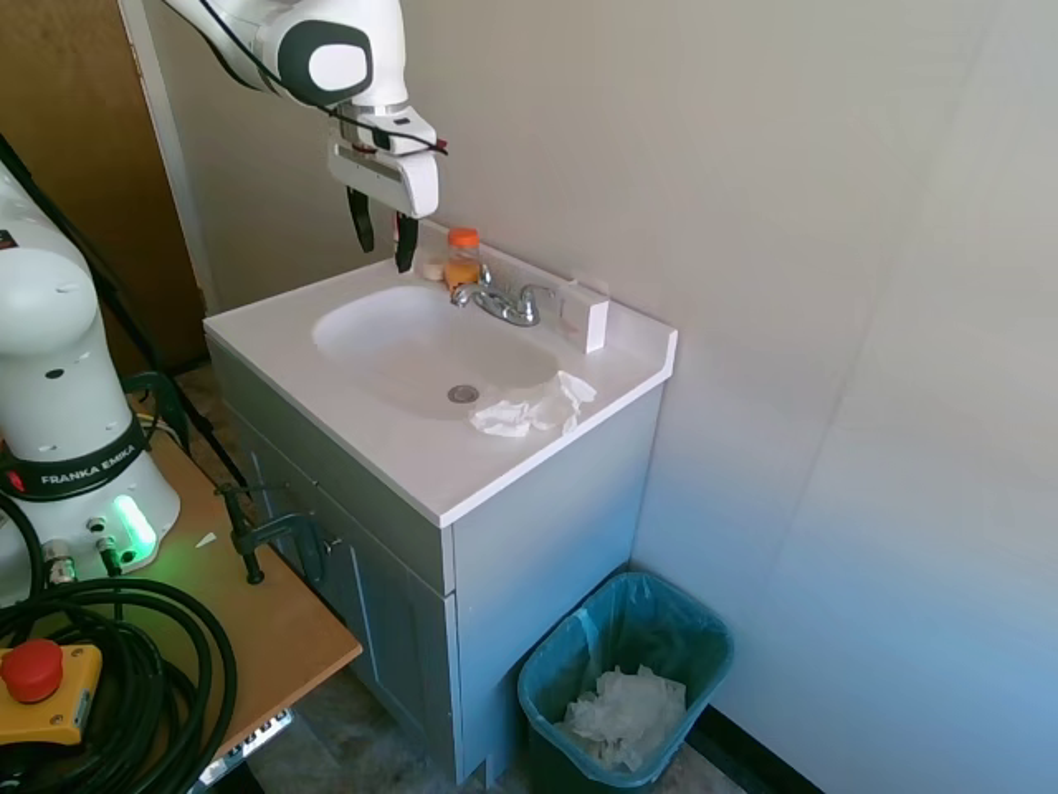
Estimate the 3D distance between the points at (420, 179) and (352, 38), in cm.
16.4
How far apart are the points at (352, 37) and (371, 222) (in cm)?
27.9
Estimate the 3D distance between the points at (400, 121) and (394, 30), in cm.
9.6
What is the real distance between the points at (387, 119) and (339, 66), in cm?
9.1
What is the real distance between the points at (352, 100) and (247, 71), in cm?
11.9
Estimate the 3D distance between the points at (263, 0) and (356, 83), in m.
0.139
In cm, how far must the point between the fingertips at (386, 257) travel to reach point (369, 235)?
4.4
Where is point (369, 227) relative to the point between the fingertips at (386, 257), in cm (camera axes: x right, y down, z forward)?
-2.5, -4.4, 0.4
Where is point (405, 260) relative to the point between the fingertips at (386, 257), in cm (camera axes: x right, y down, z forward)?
3.5, 1.2, -3.6
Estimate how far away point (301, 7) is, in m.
0.683
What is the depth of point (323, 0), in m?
0.690
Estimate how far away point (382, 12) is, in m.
0.725
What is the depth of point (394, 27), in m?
0.742
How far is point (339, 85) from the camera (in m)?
0.709
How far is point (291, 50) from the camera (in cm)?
66.9
